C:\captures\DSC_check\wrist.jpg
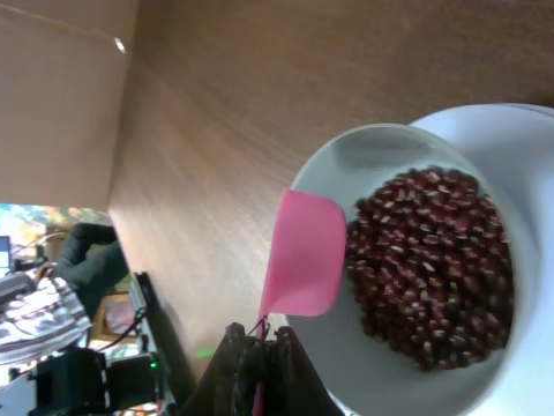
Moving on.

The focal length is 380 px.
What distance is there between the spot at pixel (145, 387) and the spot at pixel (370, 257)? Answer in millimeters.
423
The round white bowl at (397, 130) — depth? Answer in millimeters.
150
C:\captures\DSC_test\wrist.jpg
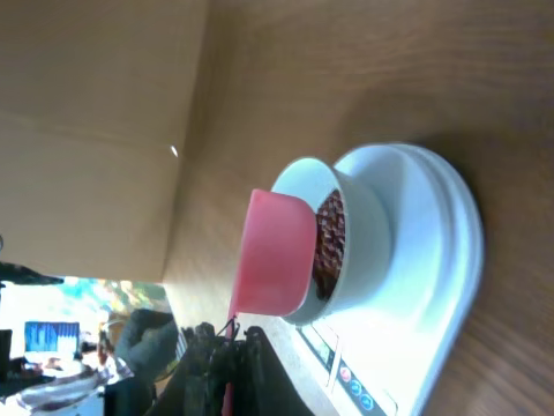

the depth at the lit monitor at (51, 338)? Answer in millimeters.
2309
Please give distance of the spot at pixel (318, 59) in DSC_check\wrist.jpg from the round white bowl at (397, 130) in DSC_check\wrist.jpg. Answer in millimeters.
186
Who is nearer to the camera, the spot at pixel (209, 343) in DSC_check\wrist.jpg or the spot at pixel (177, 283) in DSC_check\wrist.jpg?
spot at pixel (209, 343) in DSC_check\wrist.jpg
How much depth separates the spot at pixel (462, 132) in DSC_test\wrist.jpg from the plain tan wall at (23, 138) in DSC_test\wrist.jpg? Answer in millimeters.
583
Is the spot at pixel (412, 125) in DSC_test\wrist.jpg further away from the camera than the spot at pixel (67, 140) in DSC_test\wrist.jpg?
no
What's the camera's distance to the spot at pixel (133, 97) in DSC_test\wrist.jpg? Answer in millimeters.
928
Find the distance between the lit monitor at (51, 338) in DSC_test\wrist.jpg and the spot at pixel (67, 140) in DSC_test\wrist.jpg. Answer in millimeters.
1997
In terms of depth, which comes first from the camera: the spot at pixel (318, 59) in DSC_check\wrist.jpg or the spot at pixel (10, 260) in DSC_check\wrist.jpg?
spot at pixel (318, 59) in DSC_check\wrist.jpg
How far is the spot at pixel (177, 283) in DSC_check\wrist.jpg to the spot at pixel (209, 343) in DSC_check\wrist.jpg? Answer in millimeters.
123
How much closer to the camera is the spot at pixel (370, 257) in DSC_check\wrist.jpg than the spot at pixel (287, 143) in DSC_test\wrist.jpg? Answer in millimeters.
288
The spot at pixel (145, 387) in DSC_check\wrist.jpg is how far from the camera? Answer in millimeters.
490
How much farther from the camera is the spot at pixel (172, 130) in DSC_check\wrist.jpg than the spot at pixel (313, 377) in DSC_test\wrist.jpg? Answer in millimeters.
198
